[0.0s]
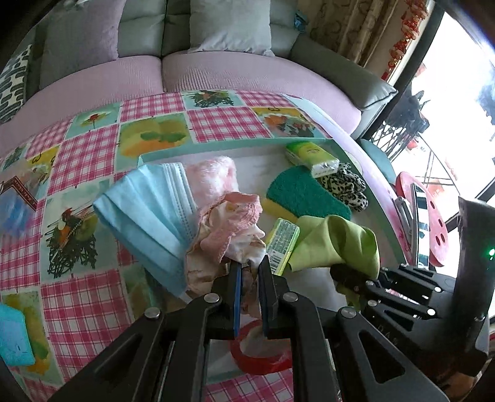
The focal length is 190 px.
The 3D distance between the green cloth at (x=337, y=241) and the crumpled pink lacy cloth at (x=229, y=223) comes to 106 mm.
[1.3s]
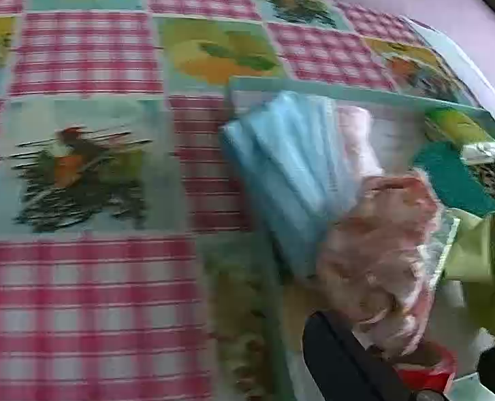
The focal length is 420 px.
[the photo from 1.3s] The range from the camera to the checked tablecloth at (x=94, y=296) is 209 mm.
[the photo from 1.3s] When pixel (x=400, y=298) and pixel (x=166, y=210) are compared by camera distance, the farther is pixel (x=166, y=210).
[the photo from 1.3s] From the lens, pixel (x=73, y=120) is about 273 mm away.
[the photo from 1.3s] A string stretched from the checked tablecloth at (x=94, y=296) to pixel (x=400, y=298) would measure 159 mm.
